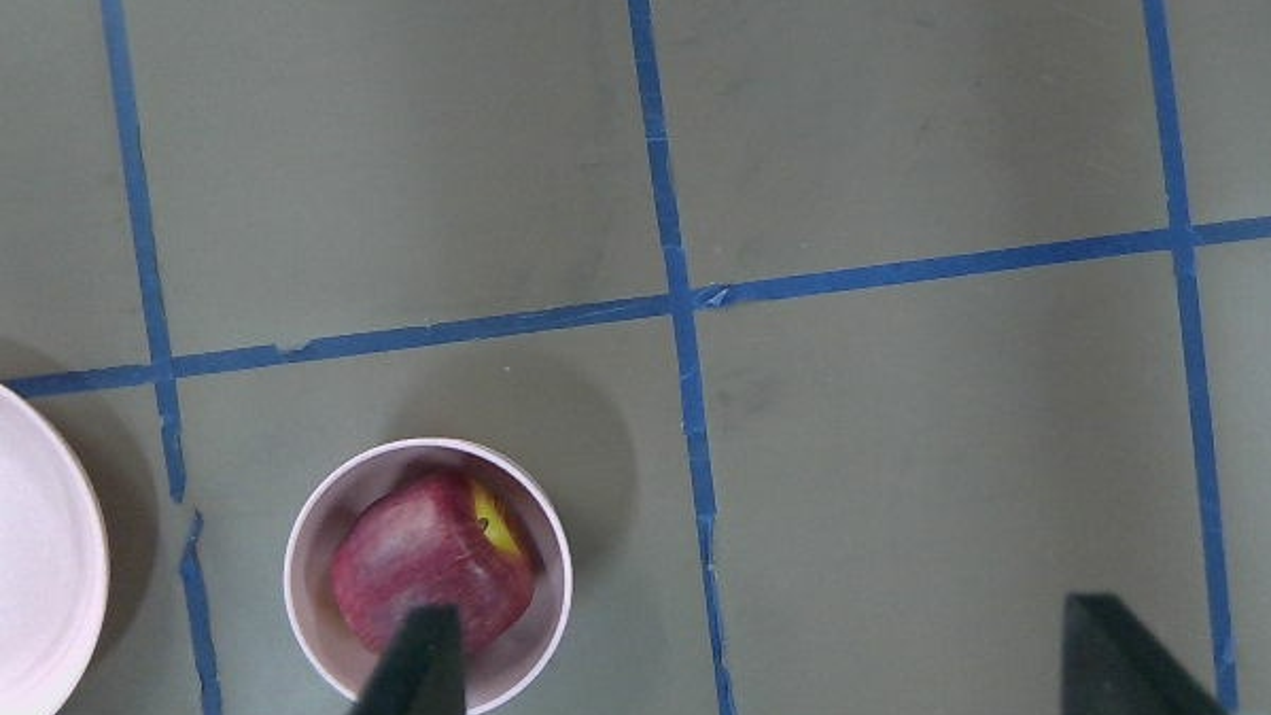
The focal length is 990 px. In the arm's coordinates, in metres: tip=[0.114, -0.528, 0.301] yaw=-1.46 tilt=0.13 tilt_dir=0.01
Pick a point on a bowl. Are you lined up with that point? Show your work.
Bowl: at (512, 663)
Spot straight below the gripper: (708, 409)
Offset right in the image ≈ -0.087 m
Offset up in the image ≈ -0.102 m
Image right, in the arm's axes = (cos(yaw), sin(yaw)) = (cos(-1.46), sin(-1.46)) = (0.111, -0.994)
Image up, in the arm's axes = (-sin(yaw), cos(yaw)) = (0.994, 0.111)
Move = offset right × image right + offset up × image up = -0.087 × (0.111, -0.994) + (-0.102) × (0.994, 0.111) = (-0.111, 0.075) m
New position = tip + move = (0.114, -0.528) + (-0.111, 0.075) = (0.003, -0.453) m
Distance to move = √((-0.111)² + 0.075²) = 0.134 m
Lined up (within 0.02 m)? 0.134 ≥ 0.02, so no
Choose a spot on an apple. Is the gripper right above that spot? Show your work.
Apple: at (436, 542)
Spot straight below the gripper: (708, 409)
Offset right in the image ≈ -0.114 m
Offset up in the image ≈ -0.045 m
Image right, in the arm's axes = (cos(yaw), sin(yaw)) = (cos(-1.46), sin(-1.46)) = (0.111, -0.994)
Image up, in the arm's axes = (-sin(yaw), cos(yaw)) = (0.994, 0.111)
Move = offset right × image right + offset up × image up = -0.114 × (0.111, -0.994) + (-0.045) × (0.994, 0.111) = (-0.057, 0.108) m
New position = tip + move = (0.114, -0.528) + (-0.057, 0.108) = (0.057, -0.420) m
Distance to move = √((-0.057)² + 0.108²) = 0.122 m
Lined up (within 0.02 m)? 0.122 ≥ 0.02, so no
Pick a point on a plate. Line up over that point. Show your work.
Plate: at (54, 542)
Spot straight below the gripper: (708, 409)
Offset right in the image ≈ -0.306 m
Offset up in the image ≈ -0.055 m
Image right, in the arm's axes = (cos(yaw), sin(yaw)) = (cos(-1.46), sin(-1.46)) = (0.111, -0.994)
Image up, in the arm's axes = (-sin(yaw), cos(yaw)) = (0.994, 0.111)
Move = offset right × image right + offset up × image up = -0.306 × (0.111, -0.994) + (-0.055) × (0.994, 0.111) = (-0.089, 0.298) m
New position = tip + move = (0.114, -0.528) + (-0.089, 0.298) = (0.025, -0.230) m
Distance to move = √((-0.089)² + 0.298²) = 0.311 m
Already lined up (within 0.02 m)? 0.311 ≥ 0.02, so no
